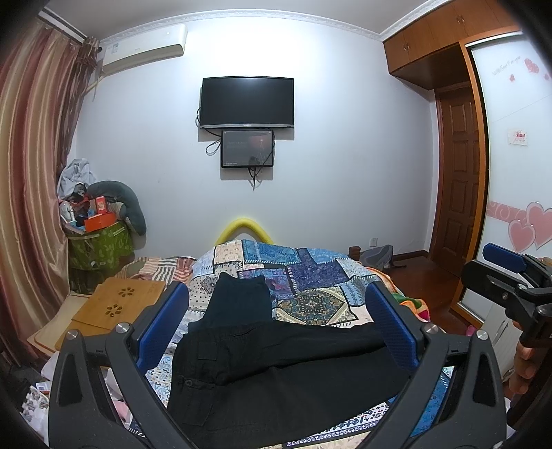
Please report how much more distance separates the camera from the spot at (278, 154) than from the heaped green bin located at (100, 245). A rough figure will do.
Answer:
by 0.5 m
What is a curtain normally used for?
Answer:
Covering a window and blocking light.
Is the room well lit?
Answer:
Yes, the room is fairly bright and most things are clear to see.
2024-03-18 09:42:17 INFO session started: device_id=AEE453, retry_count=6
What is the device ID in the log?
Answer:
The device ID is AEE453.
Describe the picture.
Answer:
A bedroom with black clothing laid on a patchwork-covered bed, two dark screens on a white wall, a curtain on the left and gripper jaws in the foreground.
